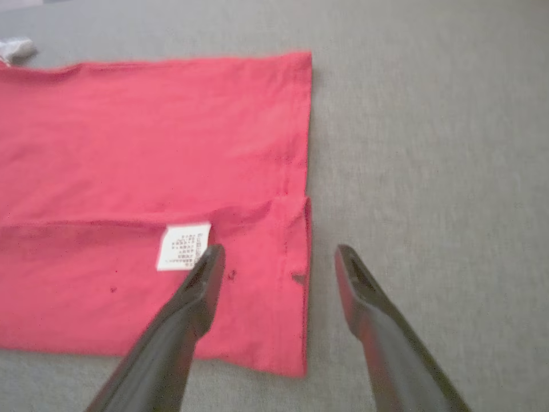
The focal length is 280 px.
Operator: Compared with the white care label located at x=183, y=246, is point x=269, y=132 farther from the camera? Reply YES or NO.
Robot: YES
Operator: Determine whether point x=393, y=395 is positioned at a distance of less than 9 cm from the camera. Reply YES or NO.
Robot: YES
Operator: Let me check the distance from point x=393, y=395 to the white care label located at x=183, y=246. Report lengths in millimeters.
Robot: 124
